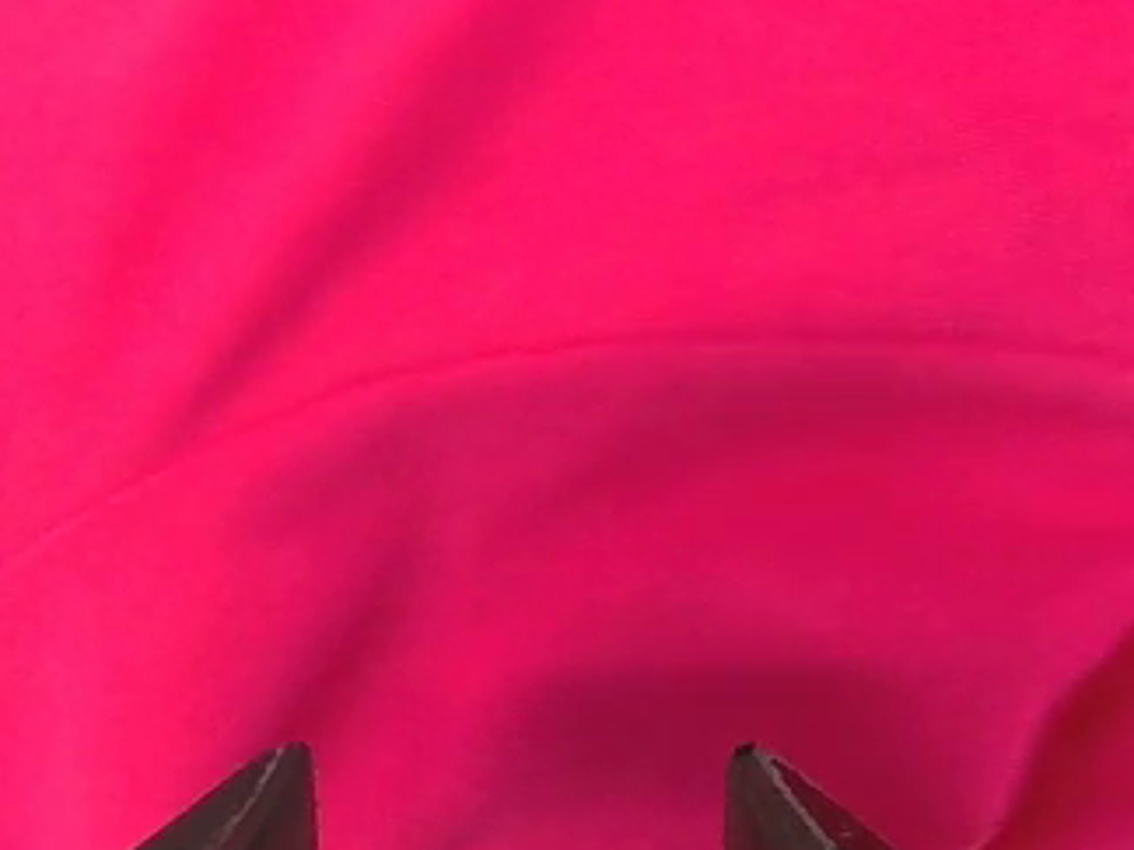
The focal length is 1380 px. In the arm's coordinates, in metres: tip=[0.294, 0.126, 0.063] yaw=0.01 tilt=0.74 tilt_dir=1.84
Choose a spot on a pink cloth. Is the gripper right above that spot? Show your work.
Pink cloth: pixel (519, 285)
Spot straight below the gripper: (579, 714)
Error right in the image ≈ -0.007 m
Error up in the image ≈ 0.056 m
Image right, in the arm's axes = (cos(yaw), sin(yaw)) = (cos(0.01), sin(0.01)) = (1.000, 0.010)
Image up, in the arm's axes = (-sin(yaw), cos(yaw)) = (-0.010, 1.000)
Move = error right * image right + error up * image up = -0.007 * (1.000, 0.010) + 0.056 * (-0.010, 1.000) = (-0.008, 0.056) m
Goal = tip + move = (0.294, 0.126) + (-0.008, 0.056) = (0.286, 0.182) m
Length of the move = sqrt((-0.008)^2 + 0.056^2) = 0.057 m
Lined up (within 0.02 m)? 0.057 >= 0.02, so no
